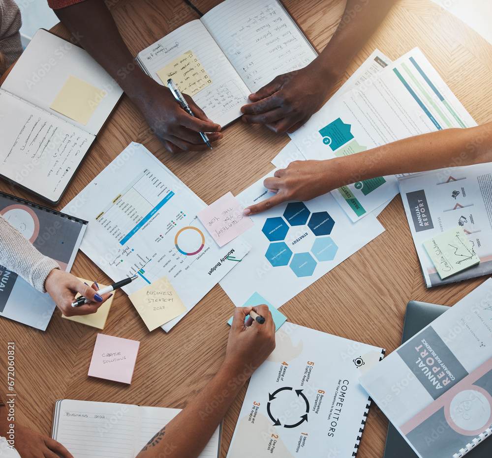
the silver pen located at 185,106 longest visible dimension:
14.2 cm
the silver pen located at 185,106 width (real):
1.0 cm
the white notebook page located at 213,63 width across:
12.3 cm
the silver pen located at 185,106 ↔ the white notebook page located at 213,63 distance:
10.8 cm
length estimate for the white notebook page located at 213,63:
19.9 cm
